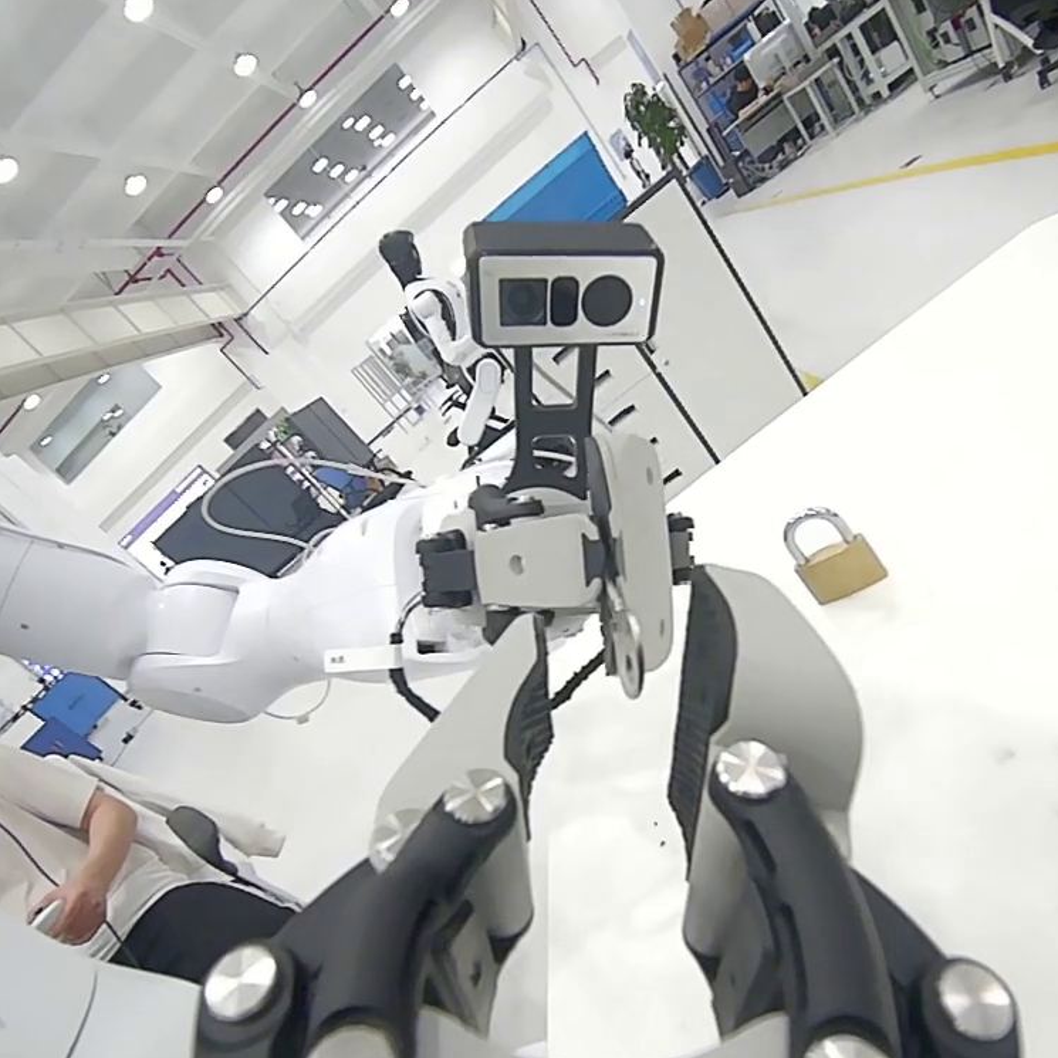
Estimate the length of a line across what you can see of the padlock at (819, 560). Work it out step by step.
Real size ~ 4.1 cm
Opposite edges: (798, 575), (860, 534)
Size in the image = sqrt((860 - 798)**2 + (575 - 534)**2) = 74 px
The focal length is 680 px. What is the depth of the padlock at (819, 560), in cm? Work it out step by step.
Depth = focal length * real size / size in the image = 680 * 4.1 / 74 = 37.7 cm
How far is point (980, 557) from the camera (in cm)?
35.9
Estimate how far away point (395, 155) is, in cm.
547.7
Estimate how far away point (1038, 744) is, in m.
0.267
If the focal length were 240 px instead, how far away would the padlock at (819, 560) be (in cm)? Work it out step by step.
Depth = focal length * real size / size in the image = 240 * 4.1 / 74 = 13.3 cm
